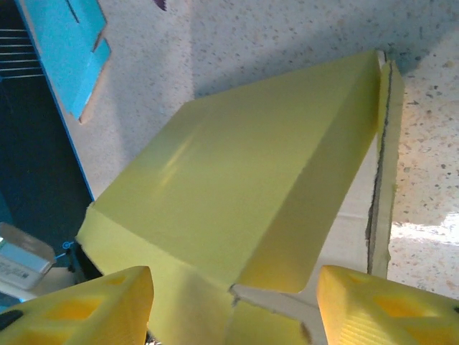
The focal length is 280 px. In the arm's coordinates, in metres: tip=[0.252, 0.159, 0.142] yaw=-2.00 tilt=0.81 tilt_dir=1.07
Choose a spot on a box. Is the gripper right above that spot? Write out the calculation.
Box: at (226, 205)
Where the gripper would land: (234, 279)
Gap right in the image ~ -0.027 m
Gap up in the image ~ 0.009 m
Image right, in the arm's axes = (cos(yaw), sin(yaw)) = (cos(-2.00), sin(-2.00)) = (-0.416, -0.909)
Image up, in the arm's axes = (-sin(yaw), cos(yaw)) = (0.909, -0.416)
Move = gap right * image right + gap up * image up = -0.027 * (-0.416, -0.909) + 0.009 * (0.909, -0.416) = (0.019, 0.021) m
Target = tip + move = (0.252, 0.159) + (0.019, 0.021) = (0.271, 0.180) m
Distance to move = sqrt(0.019**2 + 0.021**2) = 0.028 m
Lined up (within 0.02 m)? 0.028 >= 0.02, so no
